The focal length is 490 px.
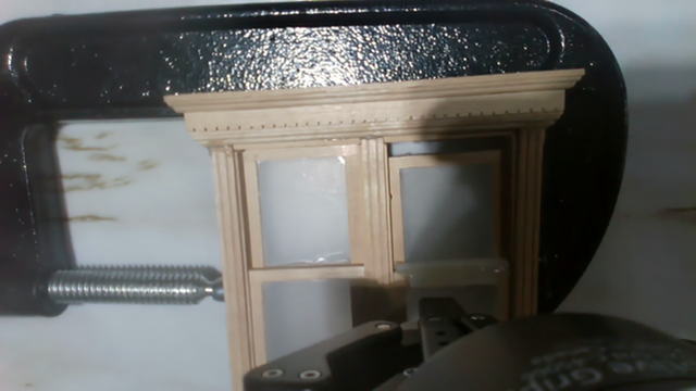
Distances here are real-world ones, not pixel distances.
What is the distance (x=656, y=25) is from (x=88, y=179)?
0.266 m

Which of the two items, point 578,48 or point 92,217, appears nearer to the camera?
point 578,48

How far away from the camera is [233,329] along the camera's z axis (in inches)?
8.62

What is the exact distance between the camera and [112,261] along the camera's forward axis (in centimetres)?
24.5

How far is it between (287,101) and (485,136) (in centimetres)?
8.1

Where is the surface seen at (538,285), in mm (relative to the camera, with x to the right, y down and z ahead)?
(82, 39, 219)

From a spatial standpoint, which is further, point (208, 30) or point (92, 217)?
point (92, 217)

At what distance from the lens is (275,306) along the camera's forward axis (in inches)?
8.83

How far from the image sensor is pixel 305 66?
8.26 inches

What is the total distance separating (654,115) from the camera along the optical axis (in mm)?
220

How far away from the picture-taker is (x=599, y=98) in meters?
0.205

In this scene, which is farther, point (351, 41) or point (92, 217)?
point (92, 217)

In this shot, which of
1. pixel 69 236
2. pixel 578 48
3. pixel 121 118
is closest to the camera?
pixel 578 48

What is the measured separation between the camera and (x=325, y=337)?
0.228 m

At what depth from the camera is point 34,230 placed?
227 millimetres

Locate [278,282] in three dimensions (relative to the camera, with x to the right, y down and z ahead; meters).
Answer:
(-0.034, 0.039, 0.222)

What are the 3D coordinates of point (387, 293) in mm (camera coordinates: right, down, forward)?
(15, 43, 217)

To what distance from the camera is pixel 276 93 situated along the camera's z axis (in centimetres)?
19.1

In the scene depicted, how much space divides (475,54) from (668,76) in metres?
0.088

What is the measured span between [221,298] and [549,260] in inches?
5.91

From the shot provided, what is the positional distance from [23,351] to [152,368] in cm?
6.9

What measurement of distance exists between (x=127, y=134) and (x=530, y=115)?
0.179 metres

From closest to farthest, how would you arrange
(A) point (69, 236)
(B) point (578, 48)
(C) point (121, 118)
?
(B) point (578, 48), (C) point (121, 118), (A) point (69, 236)
